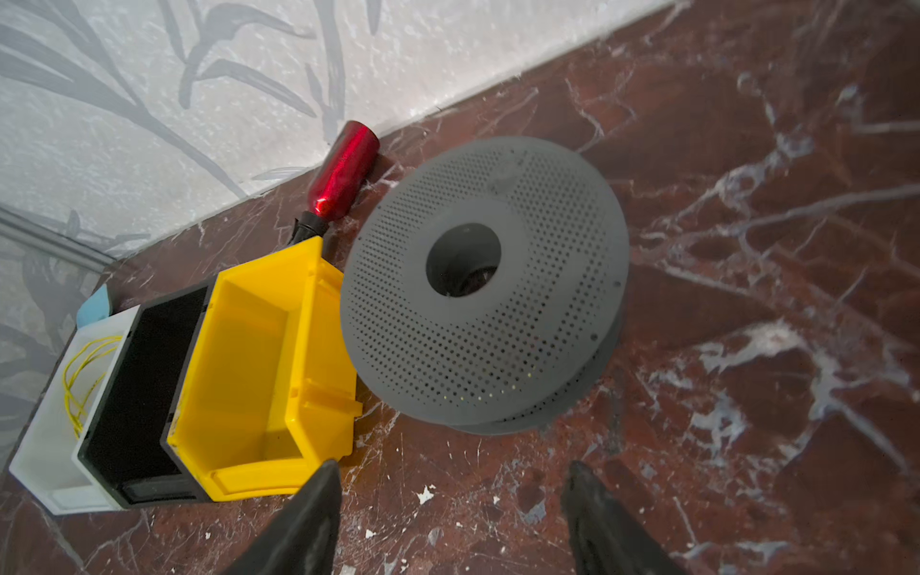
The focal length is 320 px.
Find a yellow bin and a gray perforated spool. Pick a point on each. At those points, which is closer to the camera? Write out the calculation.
Yellow bin: at (266, 408), depth ≈ 31.2 cm
Gray perforated spool: at (509, 206), depth ≈ 22.9 cm
Compare the depths: 22.9 < 31.2
Closer: gray perforated spool
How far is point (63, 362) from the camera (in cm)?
36.6
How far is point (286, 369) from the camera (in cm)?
32.9
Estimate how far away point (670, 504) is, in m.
0.179
